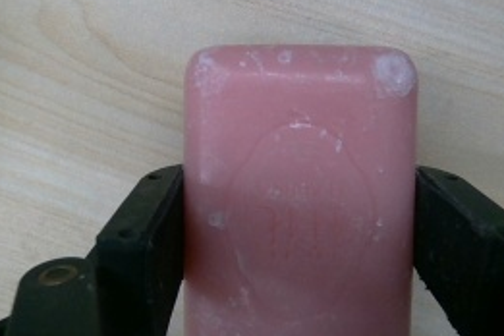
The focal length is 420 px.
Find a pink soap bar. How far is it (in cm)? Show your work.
Position in the image: (300, 163)
Edge pixels: (187, 209), (412, 214)
Size in the image = sqrt((412 - 187)**2 + (214 - 209)**2) = 225 px
Physical size ~ 4.7 cm
Depth = focal length * physical size / size in the image = 420 * 4.7 / 225 = 8.8 cm
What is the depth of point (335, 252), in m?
0.08
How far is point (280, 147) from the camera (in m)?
0.08
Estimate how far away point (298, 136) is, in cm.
8.3
